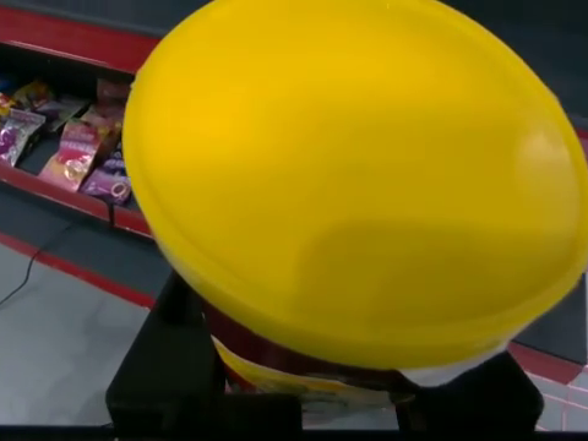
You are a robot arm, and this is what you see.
Looking through the camera, the surface at (69,119) is about 93.5cm away.
The depth of the surface at (124,233) exceeds that of the surface at (3,112) by 26.9cm.
Measured from the camera, the surface at (23,257) is 127.9cm away.
Between the surface at (12,276) and the surface at (67,93), the one more in the foreground is the surface at (67,93).
The surface at (12,276) lies at a distance from the surface at (3,112) of about 57.3cm.
The surface at (72,308) sits 119.7cm from the camera.
